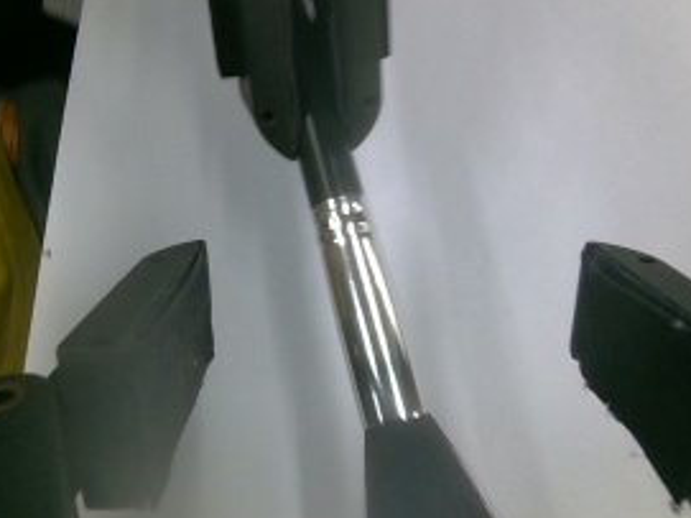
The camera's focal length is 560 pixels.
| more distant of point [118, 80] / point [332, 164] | point [118, 80] |
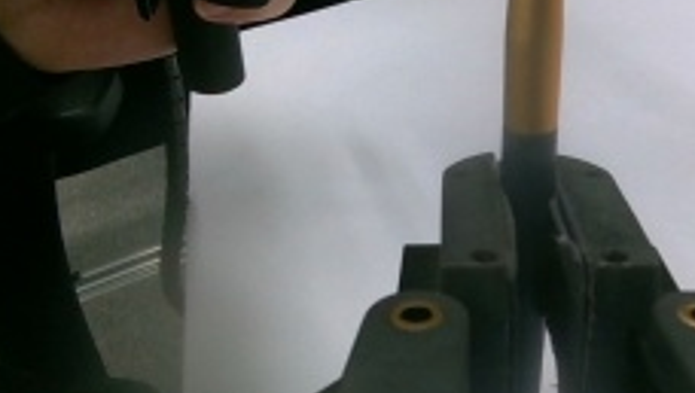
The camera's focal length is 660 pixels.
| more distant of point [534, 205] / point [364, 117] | point [364, 117] |
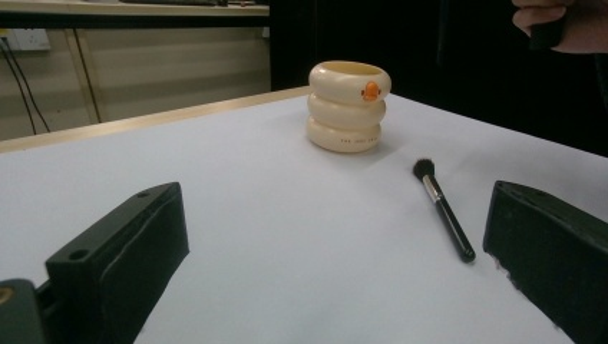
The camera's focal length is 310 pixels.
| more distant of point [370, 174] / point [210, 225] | point [370, 174] |
